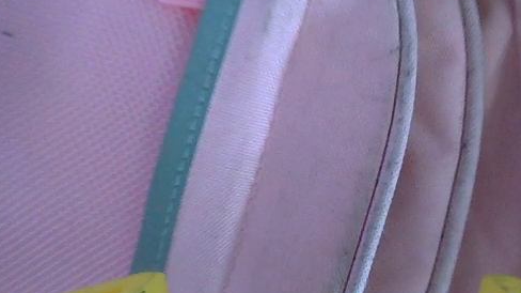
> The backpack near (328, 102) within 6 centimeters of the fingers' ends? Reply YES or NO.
YES
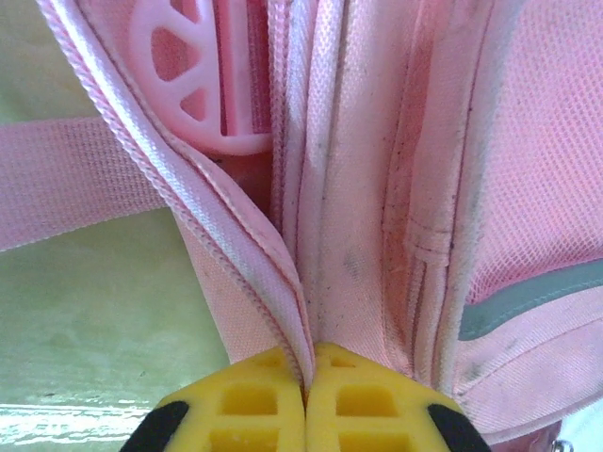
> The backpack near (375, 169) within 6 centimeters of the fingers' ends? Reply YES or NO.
YES
